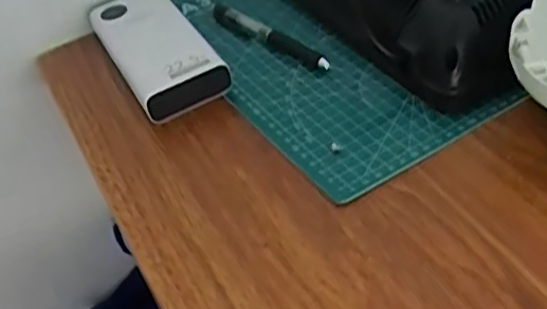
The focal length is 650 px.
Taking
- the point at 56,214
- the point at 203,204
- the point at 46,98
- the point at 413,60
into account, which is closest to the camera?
the point at 203,204

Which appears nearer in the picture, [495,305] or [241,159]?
[495,305]

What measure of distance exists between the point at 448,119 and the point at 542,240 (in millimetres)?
112

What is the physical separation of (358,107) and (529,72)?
0.396 ft

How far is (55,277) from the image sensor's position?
0.811 metres

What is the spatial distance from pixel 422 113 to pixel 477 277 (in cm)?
13.4

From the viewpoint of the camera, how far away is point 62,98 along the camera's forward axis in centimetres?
51.4

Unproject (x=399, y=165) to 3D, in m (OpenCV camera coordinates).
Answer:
(0.080, 0.007, 0.410)

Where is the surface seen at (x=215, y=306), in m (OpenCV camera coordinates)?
(-0.031, 0.082, 0.350)

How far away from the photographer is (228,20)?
551mm

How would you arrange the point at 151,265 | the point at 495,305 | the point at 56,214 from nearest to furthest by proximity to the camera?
1. the point at 495,305
2. the point at 151,265
3. the point at 56,214

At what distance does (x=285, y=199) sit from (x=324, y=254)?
5.7cm

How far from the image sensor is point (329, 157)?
0.420 metres

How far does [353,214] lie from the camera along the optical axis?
0.388 meters

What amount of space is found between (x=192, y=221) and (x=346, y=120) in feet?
0.418

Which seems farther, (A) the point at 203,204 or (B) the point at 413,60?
(B) the point at 413,60

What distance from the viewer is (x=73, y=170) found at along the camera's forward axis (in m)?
0.729

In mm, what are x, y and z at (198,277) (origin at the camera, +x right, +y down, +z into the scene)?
(-43, 70, 368)

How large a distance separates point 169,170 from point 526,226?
0.750 feet

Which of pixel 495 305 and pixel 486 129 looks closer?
pixel 495 305

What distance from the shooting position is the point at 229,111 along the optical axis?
0.475 m

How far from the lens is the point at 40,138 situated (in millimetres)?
668

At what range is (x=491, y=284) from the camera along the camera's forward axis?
34.3cm
